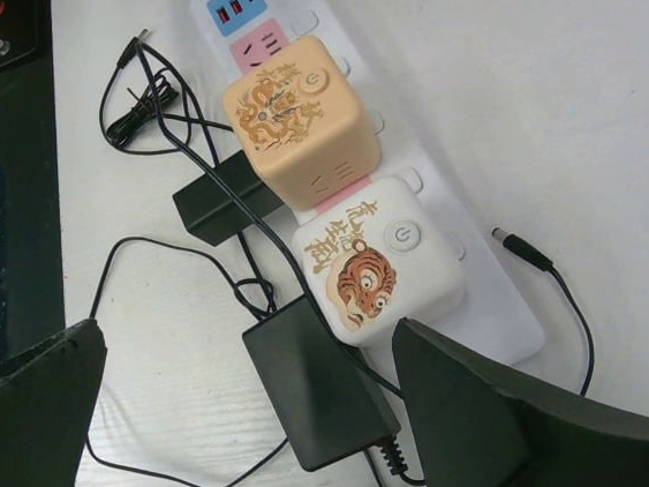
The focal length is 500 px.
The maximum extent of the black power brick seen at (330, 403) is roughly 7cm.
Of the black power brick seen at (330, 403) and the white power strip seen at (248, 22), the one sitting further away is the white power strip.
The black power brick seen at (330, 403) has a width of 4cm.
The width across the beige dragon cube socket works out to 5cm.
